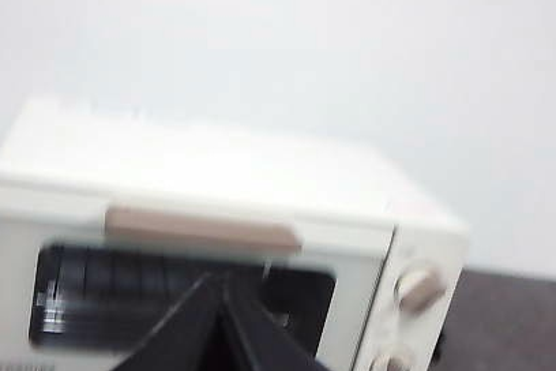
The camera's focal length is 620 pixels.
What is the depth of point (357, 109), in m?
0.849
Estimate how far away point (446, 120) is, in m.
0.866
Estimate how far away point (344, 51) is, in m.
0.819
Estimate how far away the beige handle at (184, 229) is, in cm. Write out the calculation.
Actual size: about 13.7 cm
Edge pixels: (104, 220), (299, 243)
Apparent size = sqrt((299 - 104)^2 + (243 - 220)^2) = 196 px
Distance = focal length * actual size / apparent size = 620 * 13.7 / 196 = 43.3 cm
